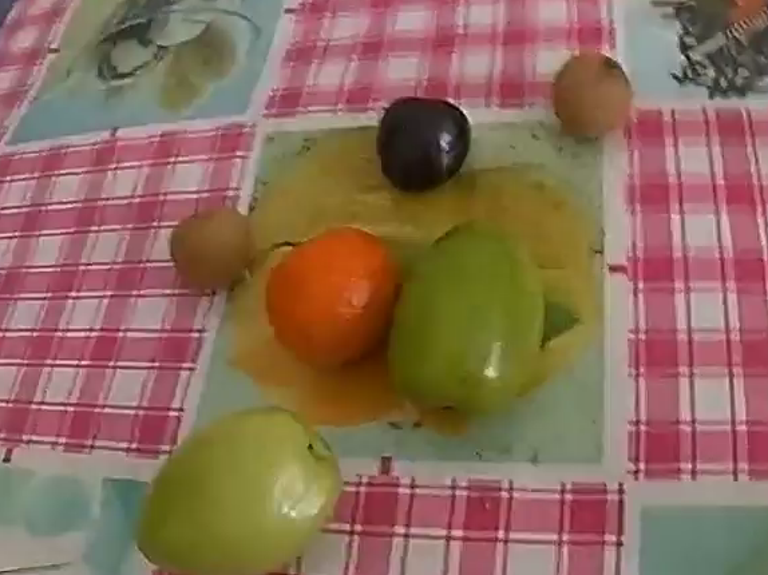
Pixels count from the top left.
Q: Suppose the frame gets spun around a half turn. Would the orange near [332, 290] then be to the left or right of the green mango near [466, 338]?
A: Right
Q: A sideways reach starts at the orange near [332, 290] and ends at the green mango. Which image direction is that, left or right?
A: Right
